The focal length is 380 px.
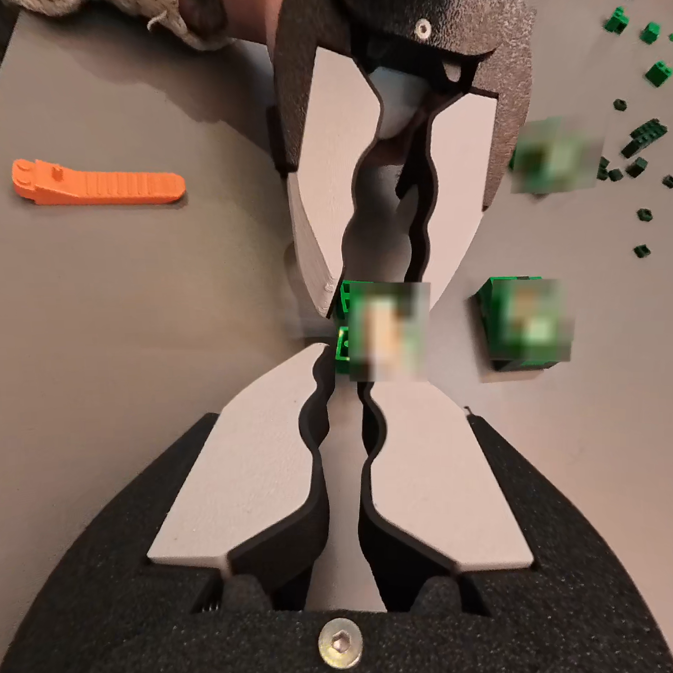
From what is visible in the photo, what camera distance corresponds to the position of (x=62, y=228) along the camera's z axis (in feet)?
0.631

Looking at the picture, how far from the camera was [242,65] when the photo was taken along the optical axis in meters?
0.262

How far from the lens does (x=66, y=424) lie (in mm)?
155

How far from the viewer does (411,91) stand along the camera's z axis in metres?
0.174

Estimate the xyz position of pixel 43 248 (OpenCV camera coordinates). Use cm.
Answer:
(-13.6, -3.8, 18.6)

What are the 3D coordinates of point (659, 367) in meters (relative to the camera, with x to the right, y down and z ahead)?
(0.193, 0.020, 0.223)

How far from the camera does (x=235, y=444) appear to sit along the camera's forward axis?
8.3 cm

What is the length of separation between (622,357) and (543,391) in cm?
6.2

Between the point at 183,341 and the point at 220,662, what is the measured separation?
0.151 meters

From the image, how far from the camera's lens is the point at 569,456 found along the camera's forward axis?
0.188 meters

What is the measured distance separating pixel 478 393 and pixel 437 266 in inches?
2.88

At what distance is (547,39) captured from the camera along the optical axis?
1.119 feet

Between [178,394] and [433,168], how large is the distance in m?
0.141

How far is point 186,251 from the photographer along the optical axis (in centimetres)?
19.9

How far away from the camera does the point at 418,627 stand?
4.6cm

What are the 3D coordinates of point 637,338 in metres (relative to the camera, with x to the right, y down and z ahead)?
(0.183, 0.003, 0.229)
